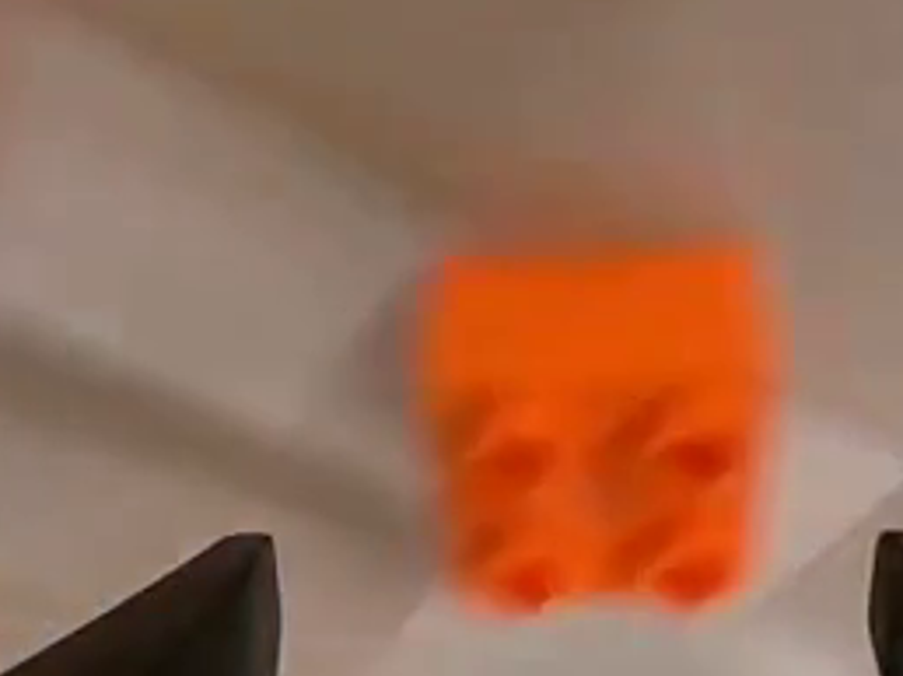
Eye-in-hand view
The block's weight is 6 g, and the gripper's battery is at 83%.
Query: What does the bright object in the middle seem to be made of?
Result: Smooth plastic
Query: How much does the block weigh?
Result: The block weighs 6 g.
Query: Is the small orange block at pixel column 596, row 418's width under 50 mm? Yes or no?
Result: Yes.
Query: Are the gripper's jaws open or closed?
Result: The gripper's jaws are open.
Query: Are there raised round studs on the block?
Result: Yes, there are.
